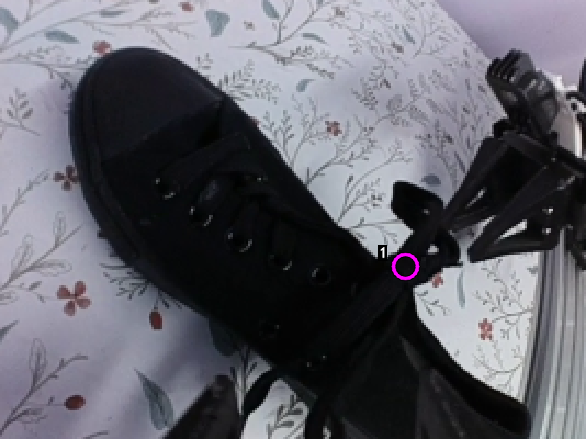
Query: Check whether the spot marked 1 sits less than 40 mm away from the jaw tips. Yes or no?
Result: No.
